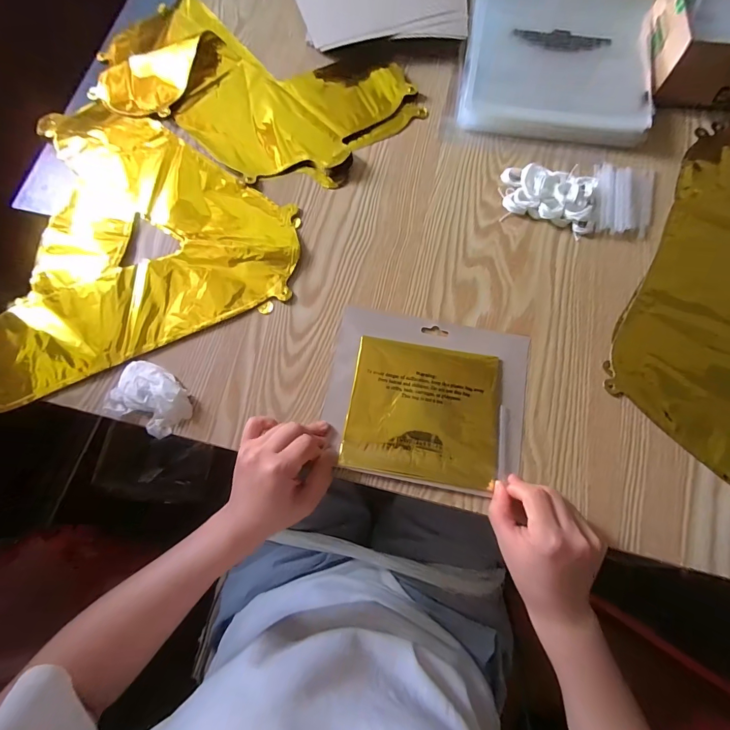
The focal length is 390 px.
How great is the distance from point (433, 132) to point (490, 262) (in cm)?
18.9

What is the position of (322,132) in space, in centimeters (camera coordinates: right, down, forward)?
(-5.3, -28.5, 47.3)

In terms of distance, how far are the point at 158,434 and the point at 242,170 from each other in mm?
319

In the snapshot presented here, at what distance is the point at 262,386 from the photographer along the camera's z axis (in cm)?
39.5

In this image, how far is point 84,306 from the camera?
420mm

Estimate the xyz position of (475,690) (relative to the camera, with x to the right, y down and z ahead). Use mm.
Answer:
(118, 350, 415)

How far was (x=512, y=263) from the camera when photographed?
42.3cm

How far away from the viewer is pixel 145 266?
17.08 inches

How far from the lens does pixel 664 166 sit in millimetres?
451

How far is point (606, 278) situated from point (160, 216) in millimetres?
510

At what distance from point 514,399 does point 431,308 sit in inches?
4.95

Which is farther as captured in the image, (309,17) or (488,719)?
(309,17)

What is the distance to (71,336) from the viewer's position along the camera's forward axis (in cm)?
41.1

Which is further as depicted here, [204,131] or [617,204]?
[204,131]

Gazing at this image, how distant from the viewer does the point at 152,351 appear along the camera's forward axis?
1.329ft

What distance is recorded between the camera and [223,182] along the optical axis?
0.459 metres

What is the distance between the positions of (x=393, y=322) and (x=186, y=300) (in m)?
0.226

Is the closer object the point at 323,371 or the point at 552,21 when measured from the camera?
the point at 323,371

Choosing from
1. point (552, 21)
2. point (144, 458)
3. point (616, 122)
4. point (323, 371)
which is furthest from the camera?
point (144, 458)

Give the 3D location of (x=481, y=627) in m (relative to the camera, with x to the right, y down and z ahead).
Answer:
(0.133, 0.301, 0.443)

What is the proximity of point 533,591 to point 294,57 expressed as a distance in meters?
0.673

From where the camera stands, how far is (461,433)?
0.368 meters

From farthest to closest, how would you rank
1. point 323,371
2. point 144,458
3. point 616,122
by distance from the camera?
point 144,458 → point 616,122 → point 323,371
